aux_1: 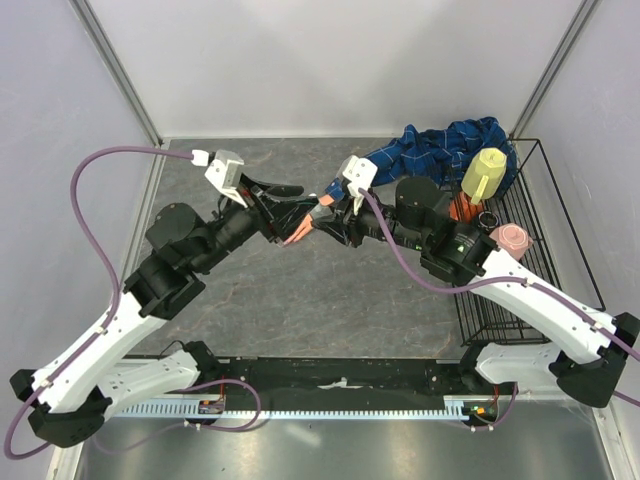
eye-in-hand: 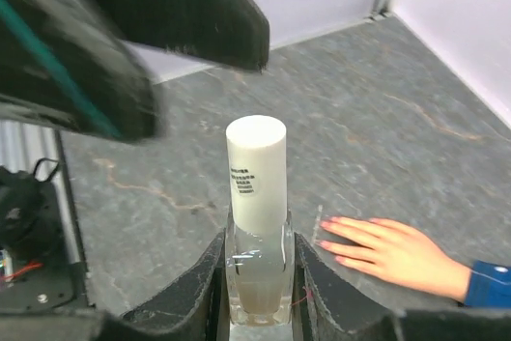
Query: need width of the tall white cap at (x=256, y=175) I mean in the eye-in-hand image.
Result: Just about 1.5 cm.
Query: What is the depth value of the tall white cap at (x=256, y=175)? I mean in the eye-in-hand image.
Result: Maybe 9.6 cm.
